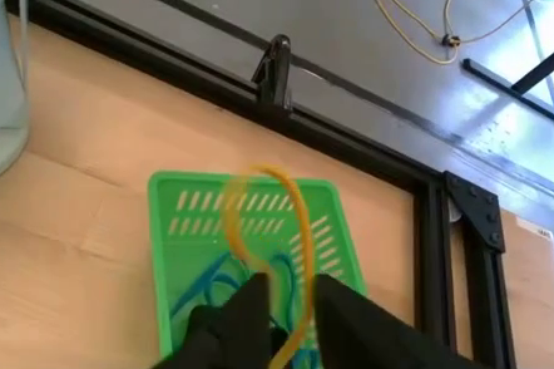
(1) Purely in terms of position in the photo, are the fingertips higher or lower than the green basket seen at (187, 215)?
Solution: lower
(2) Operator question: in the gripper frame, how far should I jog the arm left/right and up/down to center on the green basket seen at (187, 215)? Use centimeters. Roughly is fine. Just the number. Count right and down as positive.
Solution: [-5, 2]
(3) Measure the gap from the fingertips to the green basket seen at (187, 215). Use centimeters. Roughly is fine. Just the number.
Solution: 14
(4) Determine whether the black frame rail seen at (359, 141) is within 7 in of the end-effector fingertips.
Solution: nope
